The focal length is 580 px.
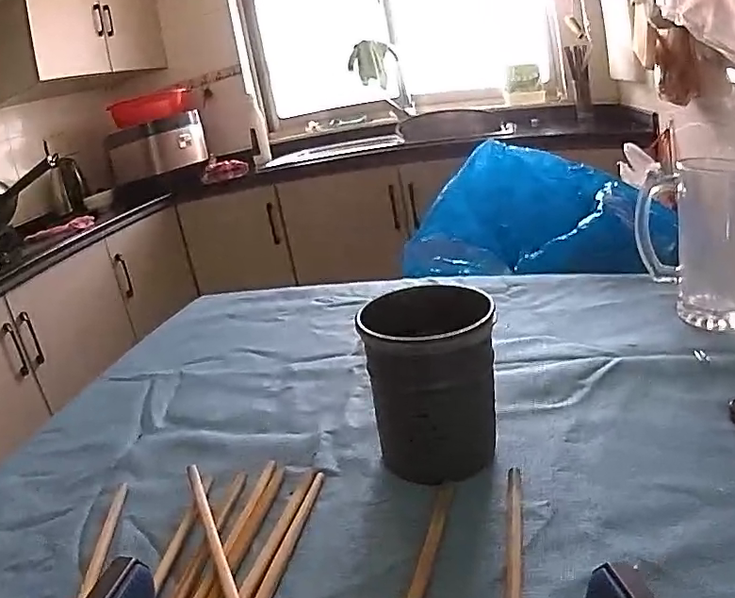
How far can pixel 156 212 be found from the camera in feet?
5.472

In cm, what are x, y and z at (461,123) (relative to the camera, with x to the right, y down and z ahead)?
(25.9, -50.2, 157.2)

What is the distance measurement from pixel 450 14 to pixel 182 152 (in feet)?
3.533

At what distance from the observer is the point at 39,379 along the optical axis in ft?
3.829

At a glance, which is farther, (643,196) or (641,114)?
(641,114)

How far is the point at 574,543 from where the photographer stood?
0.881 feet

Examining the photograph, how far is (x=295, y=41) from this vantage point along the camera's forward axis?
2.130 metres

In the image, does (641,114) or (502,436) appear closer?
(502,436)

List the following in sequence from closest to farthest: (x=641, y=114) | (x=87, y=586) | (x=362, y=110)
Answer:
1. (x=87, y=586)
2. (x=641, y=114)
3. (x=362, y=110)

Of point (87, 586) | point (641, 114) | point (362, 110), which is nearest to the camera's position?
point (87, 586)

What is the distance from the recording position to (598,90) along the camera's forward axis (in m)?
1.761

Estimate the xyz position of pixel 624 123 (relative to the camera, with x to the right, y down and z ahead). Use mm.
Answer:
(735, -539, 1523)

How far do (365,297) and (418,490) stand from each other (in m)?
0.347

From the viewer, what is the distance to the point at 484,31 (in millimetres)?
1941

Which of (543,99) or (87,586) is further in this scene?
(543,99)

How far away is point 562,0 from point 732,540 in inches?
77.07

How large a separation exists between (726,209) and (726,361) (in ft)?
0.438

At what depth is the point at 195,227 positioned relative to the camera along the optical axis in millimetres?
1775

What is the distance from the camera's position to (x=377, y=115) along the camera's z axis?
2.151 metres

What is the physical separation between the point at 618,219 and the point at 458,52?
153.6cm

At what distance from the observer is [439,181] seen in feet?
5.086

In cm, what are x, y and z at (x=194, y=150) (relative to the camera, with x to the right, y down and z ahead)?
(-54.2, -48.7, 175.2)

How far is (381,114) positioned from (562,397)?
1.910 m
